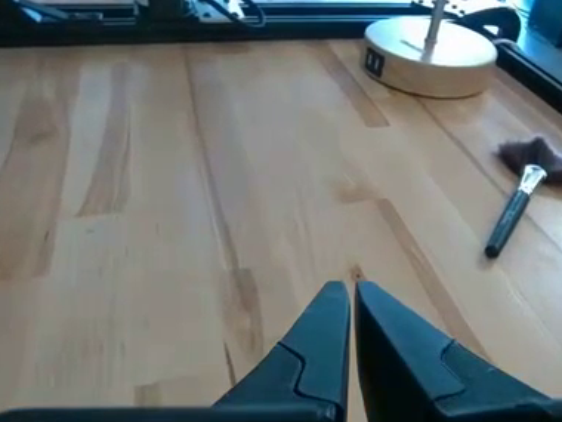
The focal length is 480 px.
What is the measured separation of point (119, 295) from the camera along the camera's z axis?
265 millimetres

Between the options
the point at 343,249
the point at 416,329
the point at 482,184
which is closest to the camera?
the point at 416,329

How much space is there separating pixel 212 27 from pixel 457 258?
0.38 meters

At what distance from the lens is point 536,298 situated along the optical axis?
27.4 cm

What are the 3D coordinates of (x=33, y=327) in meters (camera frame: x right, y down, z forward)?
(-0.124, 0.059, 0.247)

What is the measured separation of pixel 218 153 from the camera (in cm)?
37.6

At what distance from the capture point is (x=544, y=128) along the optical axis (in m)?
0.43

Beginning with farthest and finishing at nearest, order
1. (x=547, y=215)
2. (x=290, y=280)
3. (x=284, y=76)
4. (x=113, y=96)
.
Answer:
1. (x=284, y=76)
2. (x=113, y=96)
3. (x=547, y=215)
4. (x=290, y=280)

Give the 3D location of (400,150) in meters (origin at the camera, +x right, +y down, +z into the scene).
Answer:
(0.098, -0.050, 0.390)

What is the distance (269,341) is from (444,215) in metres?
0.16

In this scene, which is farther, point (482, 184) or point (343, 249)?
point (482, 184)

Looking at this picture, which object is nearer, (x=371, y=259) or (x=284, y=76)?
(x=371, y=259)

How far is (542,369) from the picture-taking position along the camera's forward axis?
237 millimetres

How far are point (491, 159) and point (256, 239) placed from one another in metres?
0.22

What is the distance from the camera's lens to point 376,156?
383 mm

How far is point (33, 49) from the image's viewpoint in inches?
19.81

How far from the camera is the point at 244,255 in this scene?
0.29 m

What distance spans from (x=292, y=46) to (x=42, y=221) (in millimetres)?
347

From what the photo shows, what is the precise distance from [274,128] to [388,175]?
10.6 cm

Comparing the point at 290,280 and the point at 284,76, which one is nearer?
the point at 290,280

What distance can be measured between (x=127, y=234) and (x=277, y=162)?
0.408 feet

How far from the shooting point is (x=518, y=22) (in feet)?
1.90

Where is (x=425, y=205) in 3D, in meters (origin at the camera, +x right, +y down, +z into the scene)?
(0.103, -0.004, 0.337)
